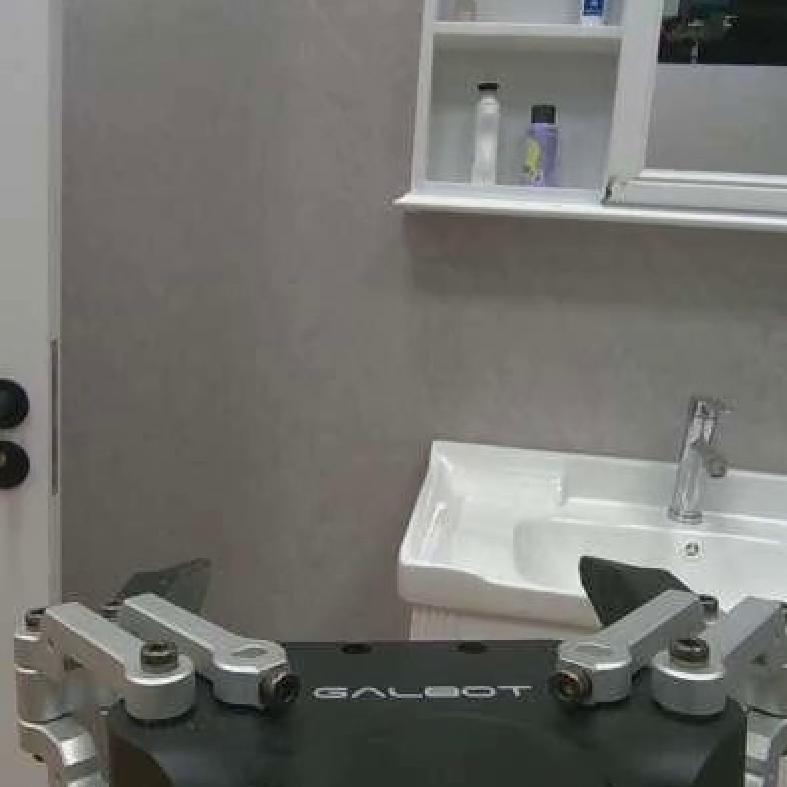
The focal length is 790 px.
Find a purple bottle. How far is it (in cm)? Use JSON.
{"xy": [542, 137], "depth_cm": 26.8}
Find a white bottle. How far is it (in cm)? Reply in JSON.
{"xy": [488, 107], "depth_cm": 26.6}
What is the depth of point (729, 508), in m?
0.274
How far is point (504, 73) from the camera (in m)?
0.273
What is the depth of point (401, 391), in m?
0.293
